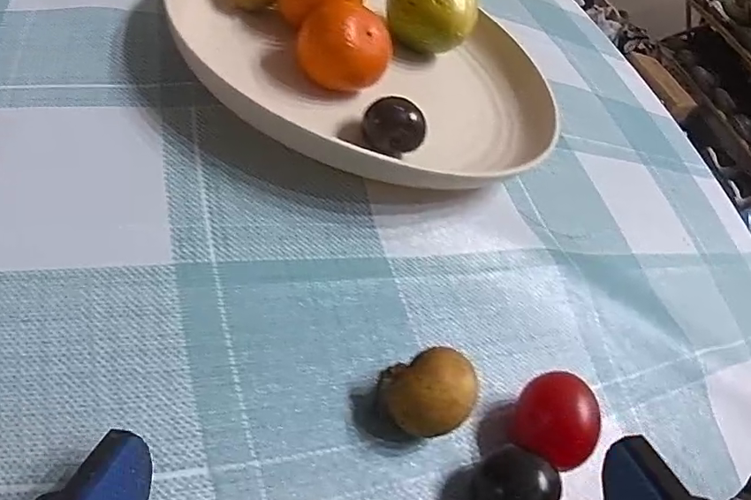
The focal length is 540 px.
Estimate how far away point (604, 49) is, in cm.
45.3
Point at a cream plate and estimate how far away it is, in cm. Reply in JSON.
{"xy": [486, 102], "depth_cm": 27.9}
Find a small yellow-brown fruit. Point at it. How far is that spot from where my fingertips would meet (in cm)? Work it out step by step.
Where the fingertips would meet: at (375, 421), depth ≈ 13.1 cm
Small yellow-brown fruit: at (432, 393), depth ≈ 14.4 cm
Forward = object depth - fingertip depth = 14.4 - 13.1 = 1.3 cm
Right of the fingertips ≈ 1.5 cm
Down from the fingertips ≈ -0.4 cm
Straight-line distance = √(forward² + right² + down²) = √(1.3² + 1.5² + (-0.4)²) = 2.0 cm
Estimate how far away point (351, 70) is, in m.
0.213
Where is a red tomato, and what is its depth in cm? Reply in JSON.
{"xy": [555, 417], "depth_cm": 15.6}
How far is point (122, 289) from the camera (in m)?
0.147
